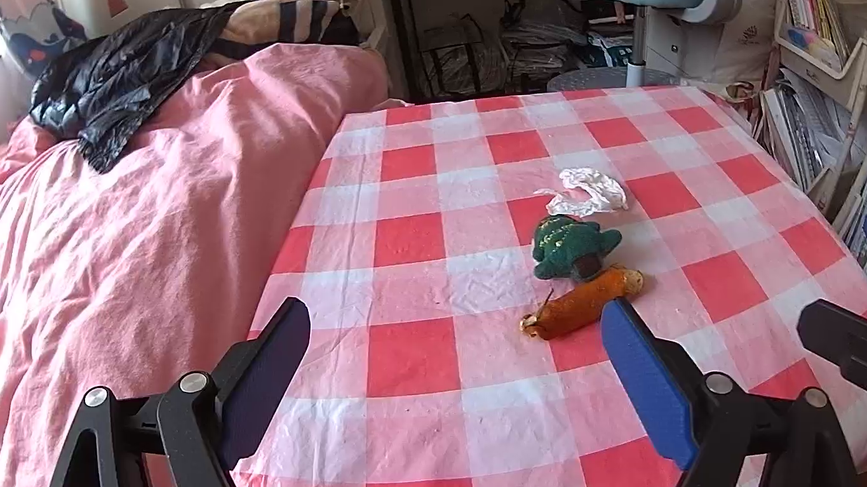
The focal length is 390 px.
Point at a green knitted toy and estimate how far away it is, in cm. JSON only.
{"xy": [570, 247], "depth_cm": 24.5}
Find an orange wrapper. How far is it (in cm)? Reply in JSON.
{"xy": [580, 308], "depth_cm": 22.3}
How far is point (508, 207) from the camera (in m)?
0.325
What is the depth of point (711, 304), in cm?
21.7
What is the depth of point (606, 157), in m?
0.361
